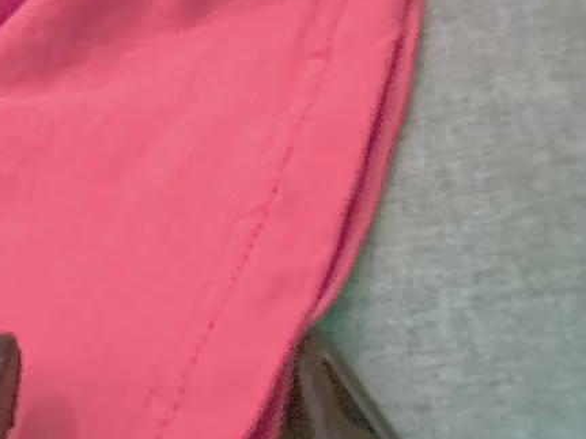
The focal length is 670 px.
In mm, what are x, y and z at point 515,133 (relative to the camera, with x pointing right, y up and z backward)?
(31, 12, -108)

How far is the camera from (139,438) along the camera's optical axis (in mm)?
93

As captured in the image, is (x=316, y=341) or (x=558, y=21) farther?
(x=558, y=21)

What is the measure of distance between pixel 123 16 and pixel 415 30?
0.065 m

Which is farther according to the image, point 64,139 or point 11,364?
point 64,139

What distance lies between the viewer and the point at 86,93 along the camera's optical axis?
14.5cm

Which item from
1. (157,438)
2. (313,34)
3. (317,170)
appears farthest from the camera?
(313,34)

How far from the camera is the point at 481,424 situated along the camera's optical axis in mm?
85

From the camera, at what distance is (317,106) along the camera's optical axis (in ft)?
0.400

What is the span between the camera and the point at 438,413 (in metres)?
0.087

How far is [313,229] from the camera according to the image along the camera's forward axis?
4.19 inches

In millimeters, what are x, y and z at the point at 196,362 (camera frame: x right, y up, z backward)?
(-14, -21, -98)

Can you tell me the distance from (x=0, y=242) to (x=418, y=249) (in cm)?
8.0

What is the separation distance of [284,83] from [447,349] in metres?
0.060

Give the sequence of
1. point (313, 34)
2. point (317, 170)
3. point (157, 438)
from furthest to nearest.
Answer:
point (313, 34), point (317, 170), point (157, 438)

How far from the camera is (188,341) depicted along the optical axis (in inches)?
3.95

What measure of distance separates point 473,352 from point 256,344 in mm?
28

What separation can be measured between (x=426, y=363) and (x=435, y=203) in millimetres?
25

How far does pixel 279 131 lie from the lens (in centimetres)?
12.1

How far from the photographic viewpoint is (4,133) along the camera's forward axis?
14.0cm

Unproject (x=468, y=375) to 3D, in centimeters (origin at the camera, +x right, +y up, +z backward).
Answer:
(2.1, -2.0, -8.8)

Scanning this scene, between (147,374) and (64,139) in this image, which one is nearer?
(147,374)
